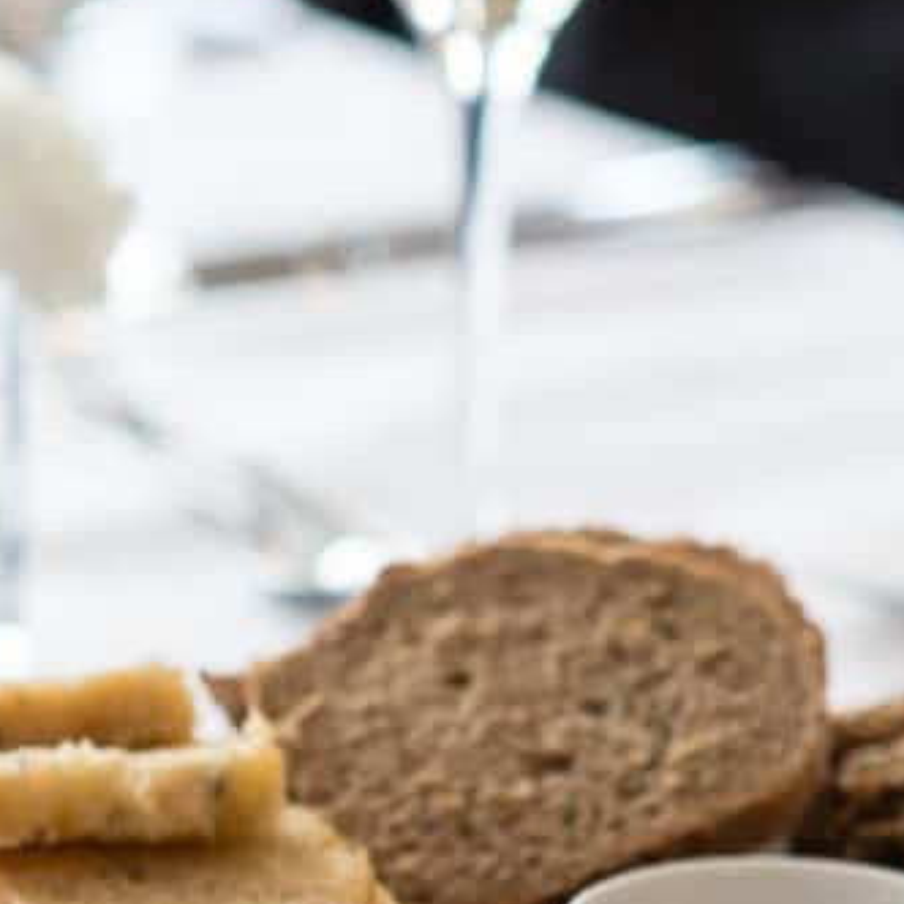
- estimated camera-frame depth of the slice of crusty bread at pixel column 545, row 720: 41.0 inches
